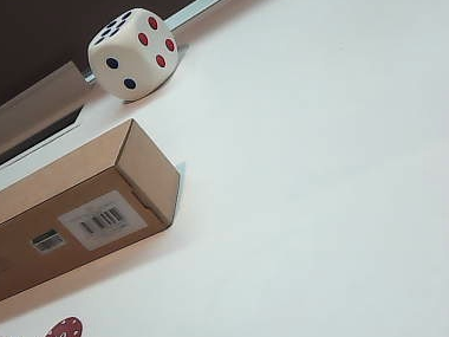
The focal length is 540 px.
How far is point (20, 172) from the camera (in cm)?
73.5
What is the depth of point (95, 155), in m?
0.42
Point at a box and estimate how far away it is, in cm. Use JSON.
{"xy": [106, 196], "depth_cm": 39.5}
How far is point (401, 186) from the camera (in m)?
0.29
